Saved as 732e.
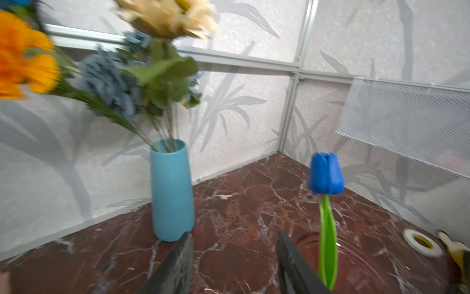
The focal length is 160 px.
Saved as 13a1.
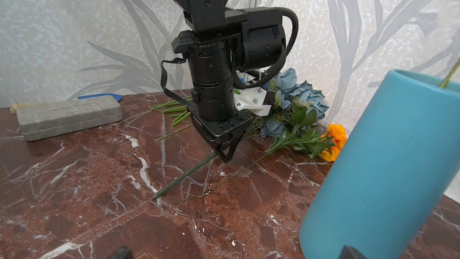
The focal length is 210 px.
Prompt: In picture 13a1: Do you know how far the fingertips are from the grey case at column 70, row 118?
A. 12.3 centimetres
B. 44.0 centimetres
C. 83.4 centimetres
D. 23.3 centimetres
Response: B.

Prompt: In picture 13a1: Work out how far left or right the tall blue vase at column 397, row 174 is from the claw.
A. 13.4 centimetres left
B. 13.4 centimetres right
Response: B.

